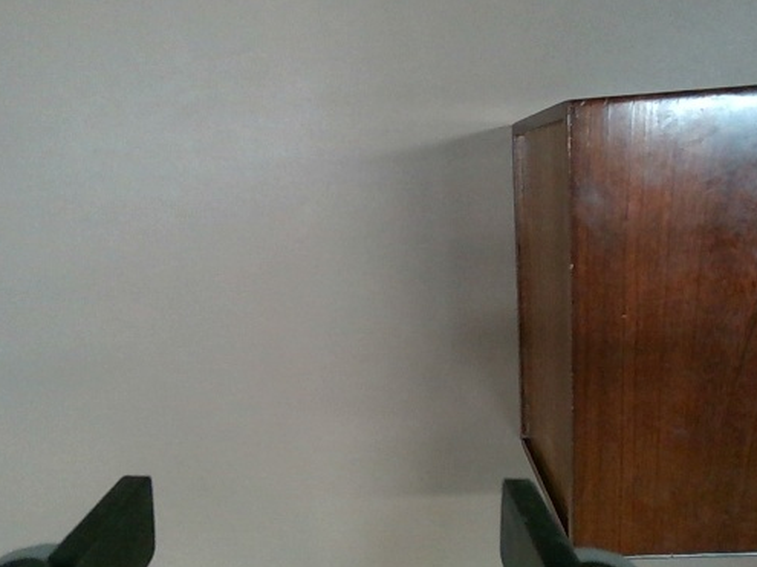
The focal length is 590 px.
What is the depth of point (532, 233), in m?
0.54
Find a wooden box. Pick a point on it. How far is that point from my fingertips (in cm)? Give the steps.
Where the fingertips would meet: at (327, 510), depth ≈ 16.4 cm
Wooden box: at (684, 217), depth ≈ 40.2 cm
Ahead = object depth - fingertip depth = 40.2 - 16.4 = 23.8 cm
Right of the fingertips ≈ 22.9 cm
Down from the fingertips ≈ -10.9 cm
Straight-line distance = √(ahead² + right² + down²) = √(23.8² + 22.9² + (-10.9)²) = 34.8 cm
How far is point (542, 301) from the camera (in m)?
0.51
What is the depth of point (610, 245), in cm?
40.9
